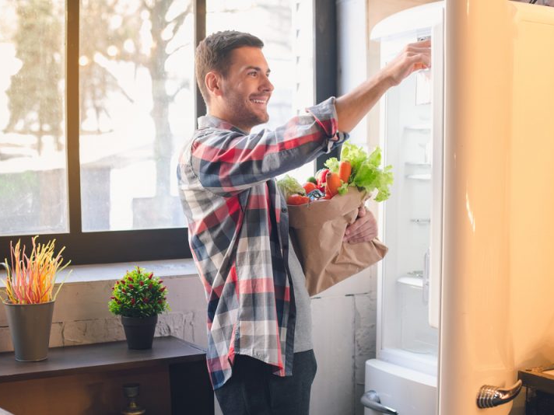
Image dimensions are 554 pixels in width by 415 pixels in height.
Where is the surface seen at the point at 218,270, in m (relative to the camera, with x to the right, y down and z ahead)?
(-0.16, 0.17, 1.84)

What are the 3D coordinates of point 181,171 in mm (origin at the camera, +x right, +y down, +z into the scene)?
(-258, -98, 1873)

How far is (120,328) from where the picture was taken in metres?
2.44

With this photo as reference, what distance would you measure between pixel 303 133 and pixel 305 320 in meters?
0.55

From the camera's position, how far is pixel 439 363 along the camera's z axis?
4.51 feet

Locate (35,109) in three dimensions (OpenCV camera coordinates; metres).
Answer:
(-0.91, -0.37, 2.58)

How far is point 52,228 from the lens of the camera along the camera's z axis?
2.63 m

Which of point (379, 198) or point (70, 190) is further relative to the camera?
point (70, 190)

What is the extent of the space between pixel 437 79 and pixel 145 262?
4.54ft

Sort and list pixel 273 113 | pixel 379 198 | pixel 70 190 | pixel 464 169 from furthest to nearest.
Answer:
1. pixel 273 113
2. pixel 70 190
3. pixel 379 198
4. pixel 464 169

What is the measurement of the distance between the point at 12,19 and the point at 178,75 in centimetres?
68

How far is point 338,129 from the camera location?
164 centimetres

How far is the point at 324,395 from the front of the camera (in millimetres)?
2987

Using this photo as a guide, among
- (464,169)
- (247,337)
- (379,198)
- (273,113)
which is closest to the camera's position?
(464,169)

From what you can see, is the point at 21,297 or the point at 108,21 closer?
the point at 21,297

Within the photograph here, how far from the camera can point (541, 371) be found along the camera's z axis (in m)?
1.42

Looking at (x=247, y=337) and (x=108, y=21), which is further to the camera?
(x=108, y=21)

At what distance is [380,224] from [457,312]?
5.08 ft

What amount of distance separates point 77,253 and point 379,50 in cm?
156

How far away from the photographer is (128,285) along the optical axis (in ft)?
7.31

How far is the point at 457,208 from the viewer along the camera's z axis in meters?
1.29

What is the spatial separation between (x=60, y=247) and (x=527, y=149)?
6.01 feet

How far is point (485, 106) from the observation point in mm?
1296
